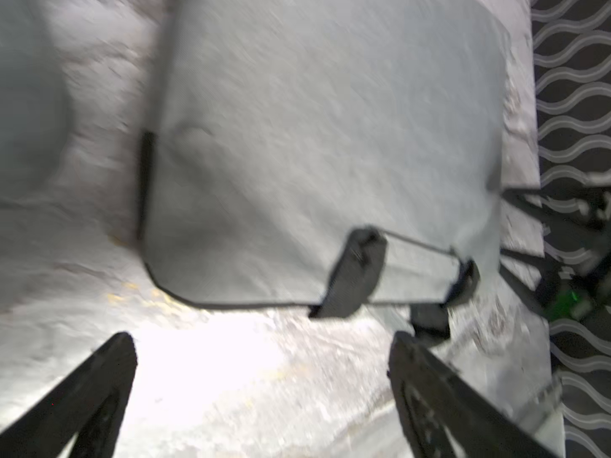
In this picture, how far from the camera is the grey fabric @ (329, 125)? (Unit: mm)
170 mm from the camera.

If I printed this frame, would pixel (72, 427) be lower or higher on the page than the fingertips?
Pixel (72, 427) is lower in the frame.

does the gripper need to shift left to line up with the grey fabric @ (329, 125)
No

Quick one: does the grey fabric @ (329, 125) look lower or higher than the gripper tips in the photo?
The grey fabric @ (329, 125) is higher in the photo.

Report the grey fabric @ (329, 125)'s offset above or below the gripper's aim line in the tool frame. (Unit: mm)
Just 47 mm up.

